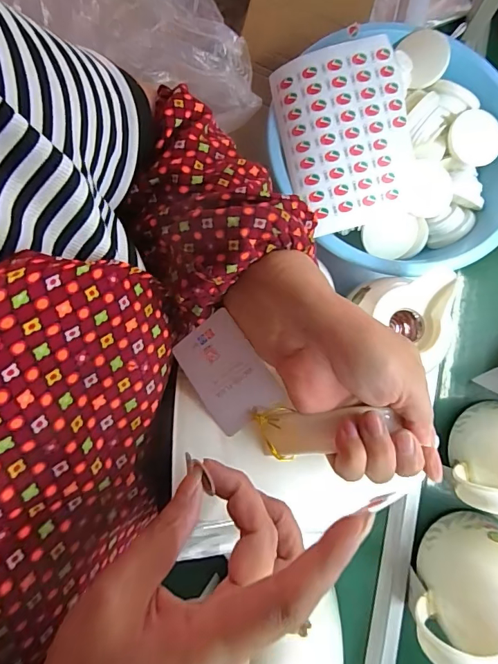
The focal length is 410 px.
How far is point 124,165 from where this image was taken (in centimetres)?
26.9

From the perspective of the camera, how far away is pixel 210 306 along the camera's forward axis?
280 millimetres

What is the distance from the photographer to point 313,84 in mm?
454

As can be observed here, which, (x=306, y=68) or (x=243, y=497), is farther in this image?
(x=306, y=68)

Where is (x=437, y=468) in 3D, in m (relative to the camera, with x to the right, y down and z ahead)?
(0.133, 0.086, 0.299)

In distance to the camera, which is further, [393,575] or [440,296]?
[393,575]

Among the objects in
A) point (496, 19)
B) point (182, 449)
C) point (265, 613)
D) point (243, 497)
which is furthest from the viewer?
point (496, 19)

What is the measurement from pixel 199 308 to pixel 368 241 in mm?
349

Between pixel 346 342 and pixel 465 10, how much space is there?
0.75 metres

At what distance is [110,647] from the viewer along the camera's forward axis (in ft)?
0.68

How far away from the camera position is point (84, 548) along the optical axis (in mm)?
283

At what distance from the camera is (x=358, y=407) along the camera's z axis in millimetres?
267

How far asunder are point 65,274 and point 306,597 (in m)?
0.18

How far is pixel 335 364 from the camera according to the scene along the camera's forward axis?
0.788 feet

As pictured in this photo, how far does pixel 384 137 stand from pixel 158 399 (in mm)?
414

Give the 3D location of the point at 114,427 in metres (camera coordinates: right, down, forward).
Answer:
(-0.077, 0.049, 0.274)

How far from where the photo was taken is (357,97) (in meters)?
0.46

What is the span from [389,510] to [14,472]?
22.96 inches

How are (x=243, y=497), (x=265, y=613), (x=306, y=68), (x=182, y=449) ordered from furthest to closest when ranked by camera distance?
(x=306, y=68), (x=182, y=449), (x=243, y=497), (x=265, y=613)

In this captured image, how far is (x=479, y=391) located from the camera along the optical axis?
25.63 inches

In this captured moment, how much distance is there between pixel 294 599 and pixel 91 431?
5.44 inches

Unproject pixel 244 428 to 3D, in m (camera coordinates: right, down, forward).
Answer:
(0.001, 0.055, 0.289)

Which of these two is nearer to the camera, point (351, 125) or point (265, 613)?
point (265, 613)
